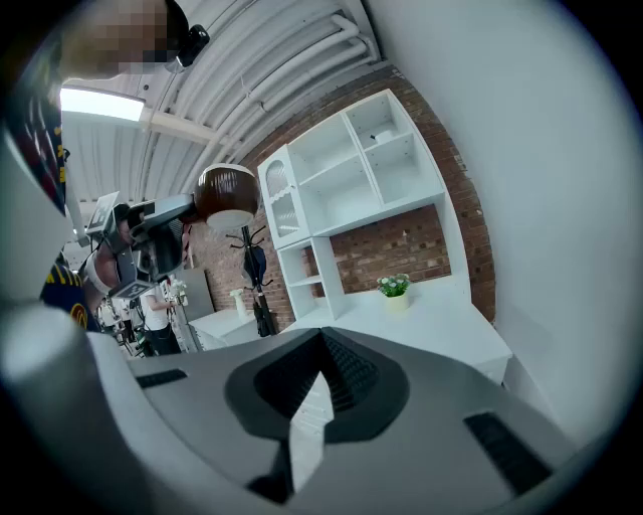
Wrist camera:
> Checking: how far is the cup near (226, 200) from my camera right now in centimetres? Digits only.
17.2
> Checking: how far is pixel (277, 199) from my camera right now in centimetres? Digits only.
93.6
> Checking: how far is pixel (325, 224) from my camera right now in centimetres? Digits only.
104.0
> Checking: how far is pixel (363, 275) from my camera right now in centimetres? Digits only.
106.3
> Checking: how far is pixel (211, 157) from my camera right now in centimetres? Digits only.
143.1
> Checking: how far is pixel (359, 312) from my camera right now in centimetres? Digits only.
87.1
